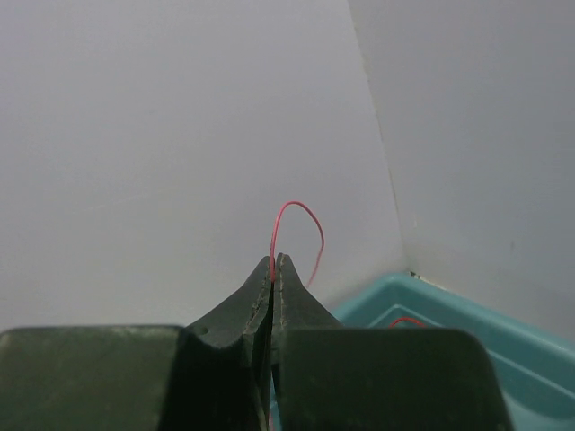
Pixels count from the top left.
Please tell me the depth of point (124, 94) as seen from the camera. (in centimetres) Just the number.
40.8
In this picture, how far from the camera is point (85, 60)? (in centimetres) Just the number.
38.6
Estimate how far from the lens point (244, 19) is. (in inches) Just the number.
17.1
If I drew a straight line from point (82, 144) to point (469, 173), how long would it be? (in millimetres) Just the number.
453
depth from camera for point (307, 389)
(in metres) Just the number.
0.030
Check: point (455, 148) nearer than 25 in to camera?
yes
